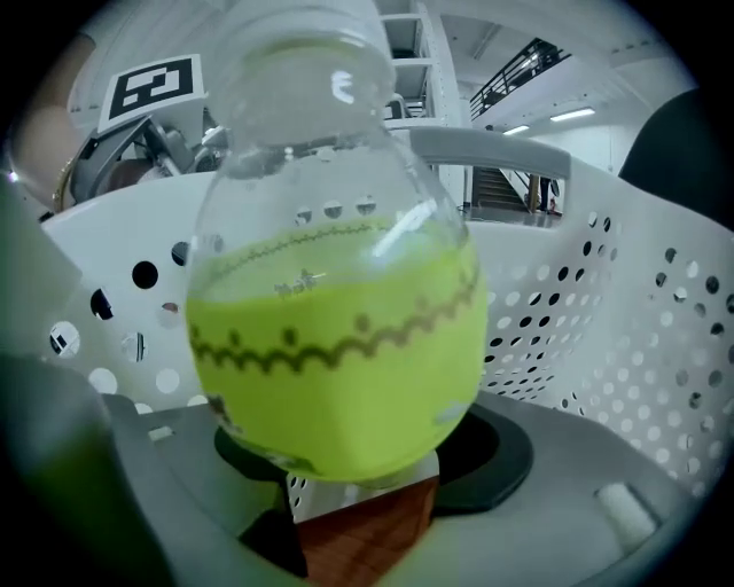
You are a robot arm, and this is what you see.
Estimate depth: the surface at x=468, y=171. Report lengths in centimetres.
about 243.1 cm

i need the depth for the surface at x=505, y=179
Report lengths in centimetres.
about 291.5 cm

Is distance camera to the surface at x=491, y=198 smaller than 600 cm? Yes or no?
yes

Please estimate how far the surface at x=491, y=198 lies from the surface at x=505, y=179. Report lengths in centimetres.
about 98.3 cm

